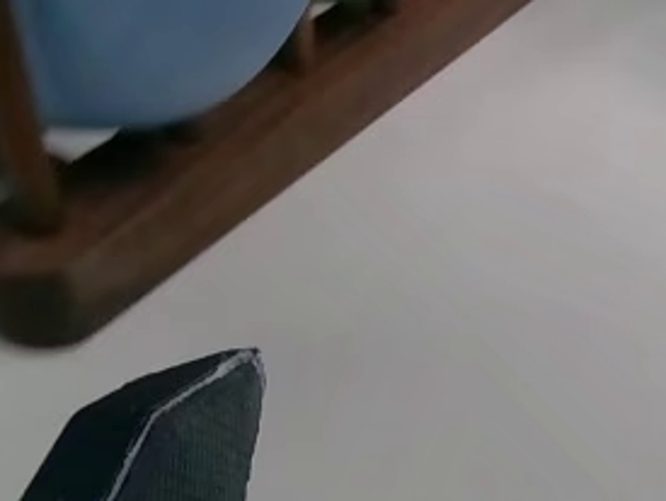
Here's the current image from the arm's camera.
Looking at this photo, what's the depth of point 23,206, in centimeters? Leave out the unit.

18.9

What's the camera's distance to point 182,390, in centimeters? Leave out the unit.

8.6

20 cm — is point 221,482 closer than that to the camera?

yes

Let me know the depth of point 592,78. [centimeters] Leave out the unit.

27.8

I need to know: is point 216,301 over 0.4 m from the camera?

no

